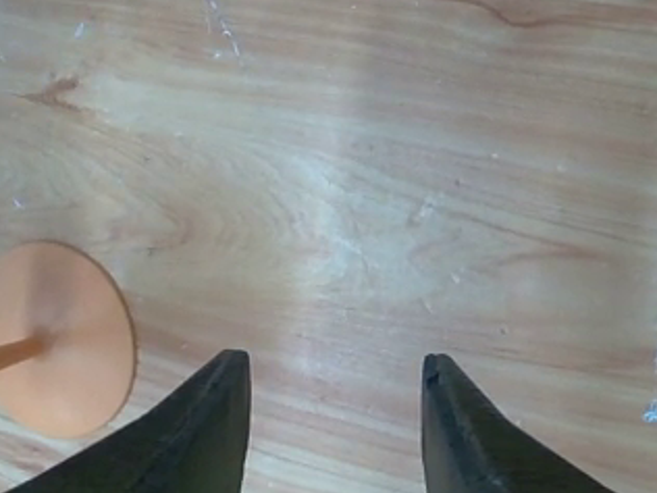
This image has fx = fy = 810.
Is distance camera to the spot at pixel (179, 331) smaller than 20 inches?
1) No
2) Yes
2)
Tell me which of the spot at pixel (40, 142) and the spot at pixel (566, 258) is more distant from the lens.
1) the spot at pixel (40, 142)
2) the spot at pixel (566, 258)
1)
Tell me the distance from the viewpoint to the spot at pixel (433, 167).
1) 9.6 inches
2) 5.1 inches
1)
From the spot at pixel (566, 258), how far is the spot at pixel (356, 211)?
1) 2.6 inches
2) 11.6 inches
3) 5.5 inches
1)
